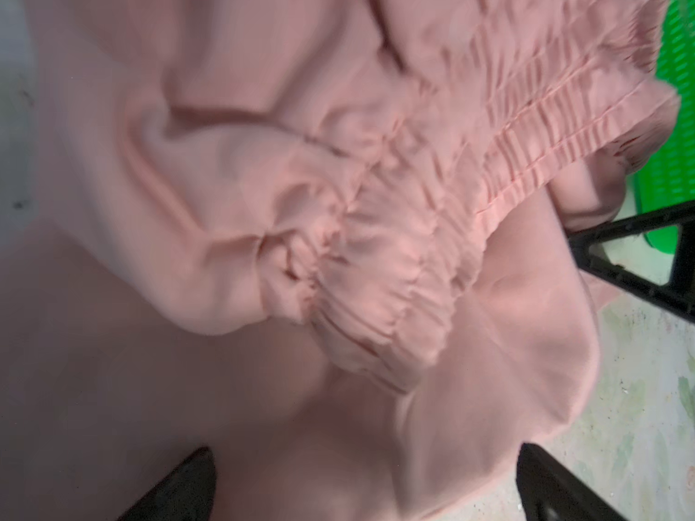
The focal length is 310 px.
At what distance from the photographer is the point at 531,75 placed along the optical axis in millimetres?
102

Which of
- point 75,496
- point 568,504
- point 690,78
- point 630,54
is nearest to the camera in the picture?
point 568,504

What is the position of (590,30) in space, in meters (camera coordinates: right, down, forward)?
(0.082, -0.072, 0.102)

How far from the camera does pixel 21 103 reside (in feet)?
0.36

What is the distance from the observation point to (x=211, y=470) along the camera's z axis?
3.48 inches

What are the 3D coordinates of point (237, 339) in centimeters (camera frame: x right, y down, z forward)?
(-4.3, 2.9, 12.3)

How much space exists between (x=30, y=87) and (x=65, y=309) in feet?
0.23

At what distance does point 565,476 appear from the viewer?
70 millimetres

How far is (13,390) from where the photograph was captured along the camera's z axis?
0.10 metres

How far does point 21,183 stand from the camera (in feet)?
0.35

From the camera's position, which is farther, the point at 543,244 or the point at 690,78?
the point at 690,78

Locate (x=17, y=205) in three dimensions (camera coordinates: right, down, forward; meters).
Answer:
(-0.104, -0.016, 0.105)

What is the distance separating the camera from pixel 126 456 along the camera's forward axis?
0.11 metres

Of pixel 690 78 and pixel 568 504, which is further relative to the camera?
pixel 690 78

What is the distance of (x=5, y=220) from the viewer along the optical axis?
10.4cm

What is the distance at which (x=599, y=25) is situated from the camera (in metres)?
0.10

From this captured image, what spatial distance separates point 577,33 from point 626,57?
1.61 inches

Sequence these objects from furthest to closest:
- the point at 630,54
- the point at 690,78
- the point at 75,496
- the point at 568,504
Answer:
1. the point at 690,78
2. the point at 630,54
3. the point at 75,496
4. the point at 568,504

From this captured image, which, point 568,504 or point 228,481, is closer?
point 568,504

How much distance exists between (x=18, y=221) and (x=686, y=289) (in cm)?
25.2

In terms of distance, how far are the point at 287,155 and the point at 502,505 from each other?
0.740 ft

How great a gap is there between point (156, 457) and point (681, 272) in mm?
226

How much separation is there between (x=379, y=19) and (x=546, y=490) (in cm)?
11.0
